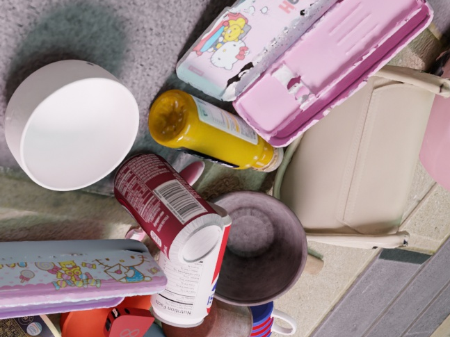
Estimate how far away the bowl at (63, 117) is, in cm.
50.9
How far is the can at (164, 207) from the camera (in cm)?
62.0
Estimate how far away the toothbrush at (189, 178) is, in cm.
67.7
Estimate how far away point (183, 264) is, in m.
0.68
